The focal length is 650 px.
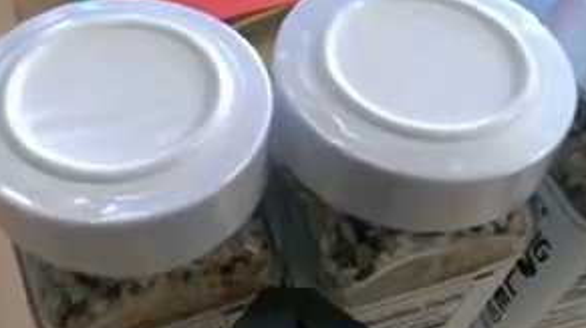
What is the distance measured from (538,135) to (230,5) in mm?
246

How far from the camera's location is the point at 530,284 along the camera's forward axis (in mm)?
148

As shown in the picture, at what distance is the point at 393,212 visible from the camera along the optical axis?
92 mm

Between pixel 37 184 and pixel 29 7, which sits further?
pixel 29 7

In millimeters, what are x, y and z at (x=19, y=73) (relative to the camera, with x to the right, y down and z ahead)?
(-39, -13, 90)

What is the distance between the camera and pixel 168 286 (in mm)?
98

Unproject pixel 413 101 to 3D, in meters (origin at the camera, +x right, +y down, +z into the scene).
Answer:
(0.016, -0.009, 0.094)

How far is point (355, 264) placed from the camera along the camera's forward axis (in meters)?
0.102

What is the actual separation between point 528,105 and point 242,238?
4.5 cm

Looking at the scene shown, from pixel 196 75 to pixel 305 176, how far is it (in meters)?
0.021

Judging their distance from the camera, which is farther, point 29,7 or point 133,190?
point 29,7

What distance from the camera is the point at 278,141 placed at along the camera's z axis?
98mm

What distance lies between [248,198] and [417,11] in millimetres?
41

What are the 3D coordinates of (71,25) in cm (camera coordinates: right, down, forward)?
(-3.3, -2.1, 9.7)

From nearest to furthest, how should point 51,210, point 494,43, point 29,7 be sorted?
1. point 51,210
2. point 494,43
3. point 29,7

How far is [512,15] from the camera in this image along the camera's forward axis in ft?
0.350

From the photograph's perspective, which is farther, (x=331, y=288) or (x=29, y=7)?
(x=29, y=7)

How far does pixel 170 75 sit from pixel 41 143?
0.021 meters

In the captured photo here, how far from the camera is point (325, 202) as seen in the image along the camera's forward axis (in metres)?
0.098

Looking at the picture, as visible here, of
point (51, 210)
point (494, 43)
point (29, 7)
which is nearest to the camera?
point (51, 210)

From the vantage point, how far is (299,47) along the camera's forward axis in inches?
3.90

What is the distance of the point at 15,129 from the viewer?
0.272 feet
